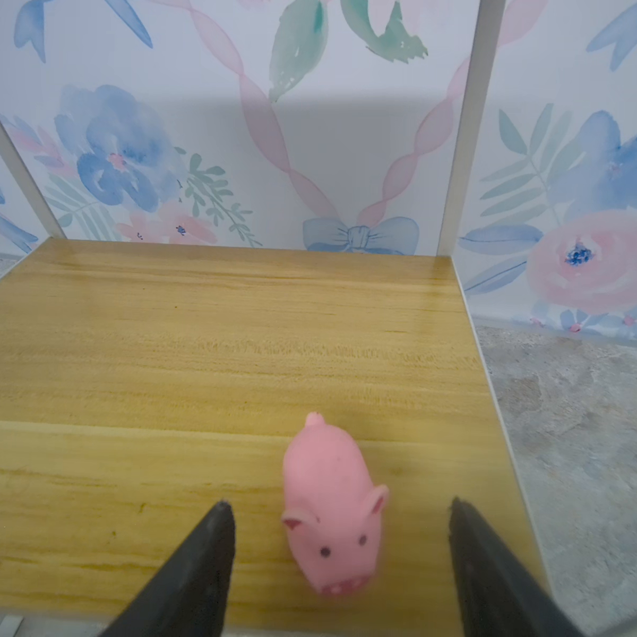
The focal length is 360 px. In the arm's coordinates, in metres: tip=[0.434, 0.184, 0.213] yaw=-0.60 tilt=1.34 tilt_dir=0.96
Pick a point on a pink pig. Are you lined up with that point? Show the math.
Pink pig: at (332, 518)
Spot straight below the gripper: (336, 540)
Gap right in the picture ≈ -0.002 m
Gap up in the picture ≈ 0.005 m
Picture right, in the arm's axes = (cos(yaw), sin(yaw)) = (cos(-0.60), sin(-0.60)) = (0.825, -0.565)
Picture up, in the arm's axes = (-sin(yaw), cos(yaw)) = (0.565, 0.825)
Move = gap right × picture right + gap up × picture up = -0.002 × (0.825, -0.565) + 0.005 × (0.565, 0.825) = (0.001, 0.005) m
Target = tip + move = (0.434, 0.184) + (0.001, 0.005) = (0.435, 0.189) m
Length of the move = √(0.001² + 0.005²) = 0.005 m
Lined up (within 0.02 m)? 0.005 < 0.02, so yes
